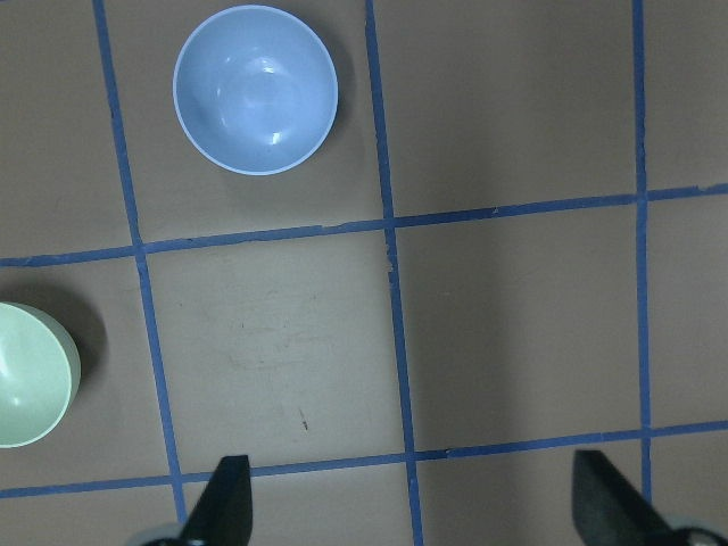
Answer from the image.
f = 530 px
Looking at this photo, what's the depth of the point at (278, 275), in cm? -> 51.3 cm.
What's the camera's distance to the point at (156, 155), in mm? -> 496 mm.
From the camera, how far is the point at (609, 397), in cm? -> 53.2 cm.
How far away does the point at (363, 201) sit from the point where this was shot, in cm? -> 50.3 cm.
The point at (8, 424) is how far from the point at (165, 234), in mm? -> 233 mm.
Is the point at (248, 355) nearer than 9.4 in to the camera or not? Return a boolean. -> False
